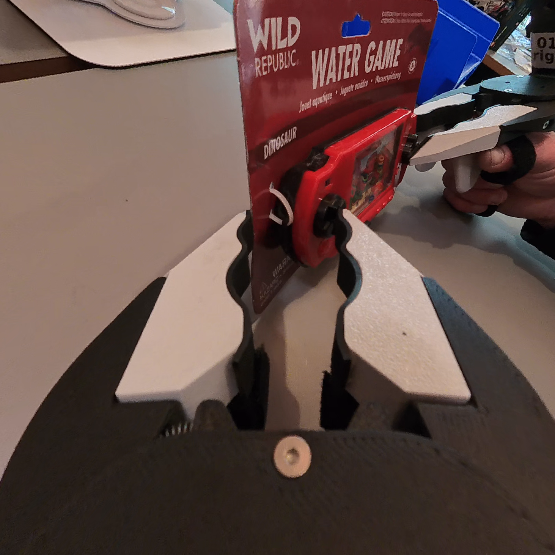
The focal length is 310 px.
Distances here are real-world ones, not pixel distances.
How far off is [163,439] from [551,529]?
6.1 cm

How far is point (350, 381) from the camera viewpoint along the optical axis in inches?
2.89

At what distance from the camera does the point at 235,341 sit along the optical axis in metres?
0.076

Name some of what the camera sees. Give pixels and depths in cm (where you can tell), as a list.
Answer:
- red handheld water game [348,180]
- grey table [88,175]: 19.8 cm
- red backing card [324,69]: 11.9 cm

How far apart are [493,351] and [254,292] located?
0.102 m

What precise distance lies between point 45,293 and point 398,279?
0.545ft

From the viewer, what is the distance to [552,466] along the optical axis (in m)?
0.052

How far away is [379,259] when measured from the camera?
0.321 feet

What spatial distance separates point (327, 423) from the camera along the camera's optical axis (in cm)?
17.2

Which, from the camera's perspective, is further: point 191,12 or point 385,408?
point 191,12

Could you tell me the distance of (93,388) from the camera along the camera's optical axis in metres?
0.069

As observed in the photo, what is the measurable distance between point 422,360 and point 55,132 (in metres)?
0.255

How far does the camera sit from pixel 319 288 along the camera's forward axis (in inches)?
8.35

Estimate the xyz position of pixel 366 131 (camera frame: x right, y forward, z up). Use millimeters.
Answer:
(50, 155, 80)

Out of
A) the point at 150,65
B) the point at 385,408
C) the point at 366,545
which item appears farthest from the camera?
the point at 150,65

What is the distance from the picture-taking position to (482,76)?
1.270 m

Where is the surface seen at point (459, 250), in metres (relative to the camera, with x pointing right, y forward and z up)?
(0.177, 0.280, 0.027)

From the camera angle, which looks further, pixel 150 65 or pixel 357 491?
pixel 150 65
